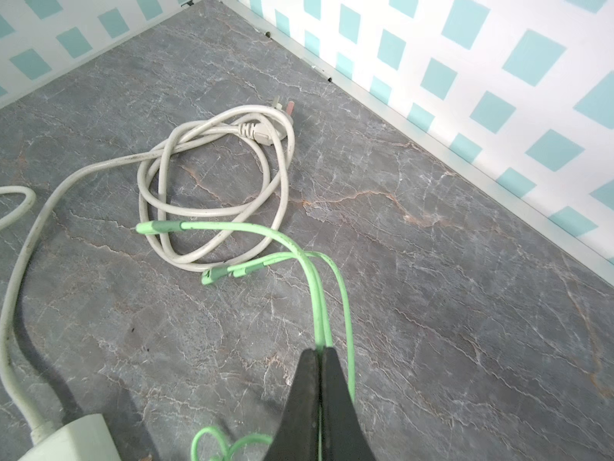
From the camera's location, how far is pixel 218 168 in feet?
0.88

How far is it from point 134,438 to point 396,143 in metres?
0.32

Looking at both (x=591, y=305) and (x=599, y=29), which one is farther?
(x=591, y=305)

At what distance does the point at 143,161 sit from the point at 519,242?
14.25 inches

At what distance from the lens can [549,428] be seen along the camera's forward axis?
176 millimetres

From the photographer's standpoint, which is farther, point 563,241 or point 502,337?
point 563,241

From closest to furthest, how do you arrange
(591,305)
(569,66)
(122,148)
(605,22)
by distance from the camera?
(605,22), (569,66), (591,305), (122,148)

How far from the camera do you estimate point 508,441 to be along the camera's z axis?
0.17 meters

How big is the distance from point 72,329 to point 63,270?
2.01 inches

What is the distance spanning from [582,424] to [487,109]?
24.2 cm

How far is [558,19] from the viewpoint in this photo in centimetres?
16.2

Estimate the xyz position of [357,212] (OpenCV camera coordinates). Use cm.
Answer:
(4.9, -1.7, 24.1)

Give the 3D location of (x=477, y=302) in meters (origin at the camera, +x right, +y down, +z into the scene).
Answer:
(0.141, 0.055, 0.207)

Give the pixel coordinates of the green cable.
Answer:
[317, 287]

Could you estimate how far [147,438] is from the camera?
0.19m

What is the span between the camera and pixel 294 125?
283 mm

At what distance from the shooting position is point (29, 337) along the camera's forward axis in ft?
0.71

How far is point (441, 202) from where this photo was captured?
241mm
